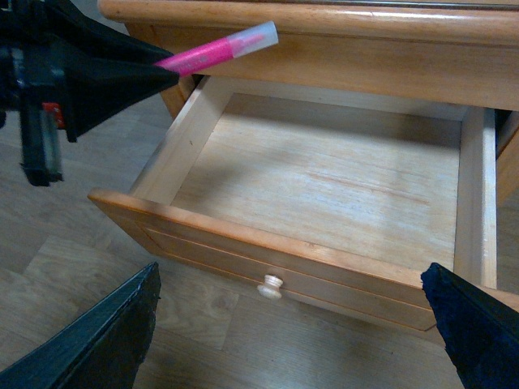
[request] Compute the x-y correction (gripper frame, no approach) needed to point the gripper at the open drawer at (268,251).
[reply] left: 0.1 inches, down: 3.9 inches
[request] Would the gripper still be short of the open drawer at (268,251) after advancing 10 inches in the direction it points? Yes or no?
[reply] no
